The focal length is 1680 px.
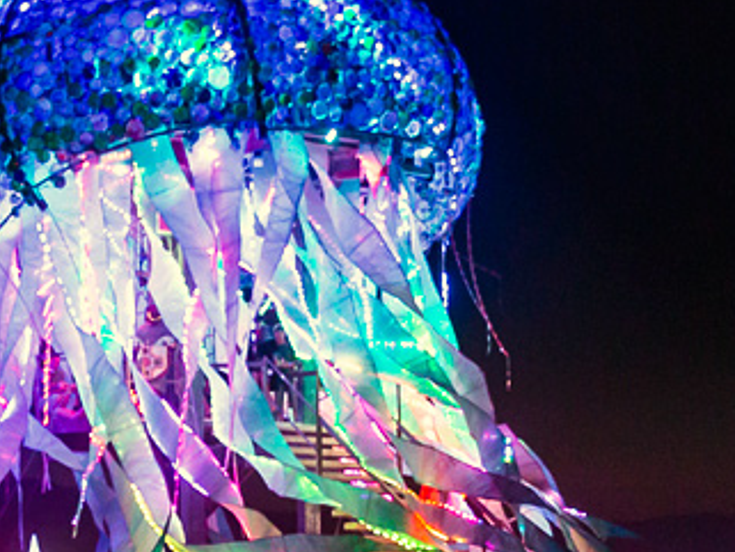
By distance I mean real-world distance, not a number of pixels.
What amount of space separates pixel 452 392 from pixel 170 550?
11.9ft

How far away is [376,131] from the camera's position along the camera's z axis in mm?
18821

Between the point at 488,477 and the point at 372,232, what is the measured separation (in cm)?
305

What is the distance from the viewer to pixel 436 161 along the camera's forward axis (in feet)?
65.5

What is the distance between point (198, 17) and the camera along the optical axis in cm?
1778

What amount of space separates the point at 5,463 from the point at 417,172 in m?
5.88

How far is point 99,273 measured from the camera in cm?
1868

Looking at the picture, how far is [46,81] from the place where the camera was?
1798 cm

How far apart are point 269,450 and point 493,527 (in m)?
2.52

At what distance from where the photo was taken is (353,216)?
1859cm

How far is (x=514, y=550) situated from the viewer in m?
16.9

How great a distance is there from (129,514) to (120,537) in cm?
33

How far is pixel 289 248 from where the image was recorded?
744 inches

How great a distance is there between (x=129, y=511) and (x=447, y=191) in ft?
18.2

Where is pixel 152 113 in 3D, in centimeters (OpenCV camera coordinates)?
(-229, -172, 1794)

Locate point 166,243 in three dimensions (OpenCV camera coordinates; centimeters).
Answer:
(-239, -38, 1988)

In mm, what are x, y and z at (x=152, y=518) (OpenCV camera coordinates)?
(-2366, 2660, 18225)

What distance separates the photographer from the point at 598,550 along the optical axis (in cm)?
1775
